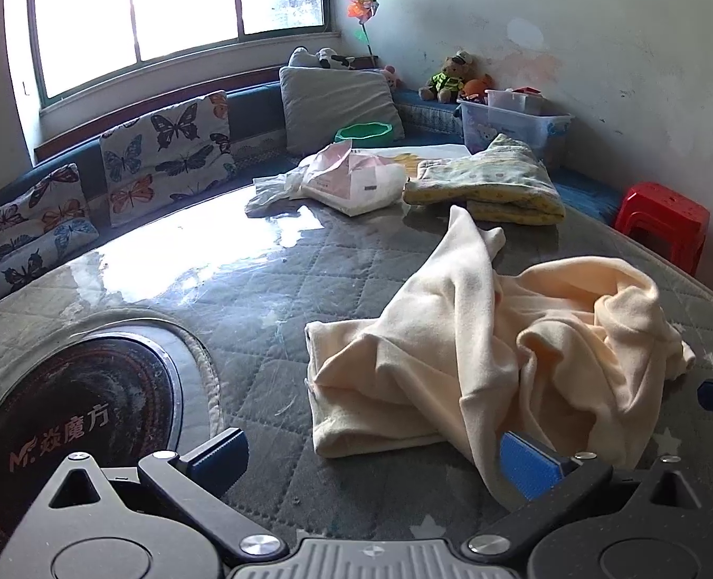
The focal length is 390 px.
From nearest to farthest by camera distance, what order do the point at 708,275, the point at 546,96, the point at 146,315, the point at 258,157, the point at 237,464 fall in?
the point at 237,464
the point at 146,315
the point at 708,275
the point at 546,96
the point at 258,157

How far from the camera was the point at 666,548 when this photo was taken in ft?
0.132

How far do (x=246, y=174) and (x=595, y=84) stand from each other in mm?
1523

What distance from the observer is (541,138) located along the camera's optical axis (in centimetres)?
129.4

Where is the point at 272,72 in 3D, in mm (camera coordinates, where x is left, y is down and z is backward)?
(529, -1367, -2147)

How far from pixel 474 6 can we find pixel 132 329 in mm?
1983

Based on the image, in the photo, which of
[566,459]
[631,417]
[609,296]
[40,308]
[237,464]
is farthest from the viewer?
[40,308]

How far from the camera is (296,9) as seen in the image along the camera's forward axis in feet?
7.549

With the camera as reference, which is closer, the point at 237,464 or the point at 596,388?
the point at 237,464

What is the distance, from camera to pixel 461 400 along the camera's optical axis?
17.4cm

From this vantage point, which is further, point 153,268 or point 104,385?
point 153,268

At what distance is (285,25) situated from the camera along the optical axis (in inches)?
91.61

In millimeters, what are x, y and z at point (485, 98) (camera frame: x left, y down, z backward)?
(-547, -856, -1520)

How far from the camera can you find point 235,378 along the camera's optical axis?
0.855 ft

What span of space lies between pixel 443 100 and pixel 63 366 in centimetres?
188.9

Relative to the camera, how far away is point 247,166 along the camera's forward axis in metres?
1.745

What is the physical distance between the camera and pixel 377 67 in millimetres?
2215

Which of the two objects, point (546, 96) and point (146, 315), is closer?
point (146, 315)

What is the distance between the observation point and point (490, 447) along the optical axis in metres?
0.163

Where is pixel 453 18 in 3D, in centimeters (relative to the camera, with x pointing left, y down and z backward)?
(-46.2, -141.2, -161.6)

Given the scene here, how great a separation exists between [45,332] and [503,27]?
1933 millimetres

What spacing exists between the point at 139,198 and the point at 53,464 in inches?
60.98

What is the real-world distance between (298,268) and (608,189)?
142.8 centimetres
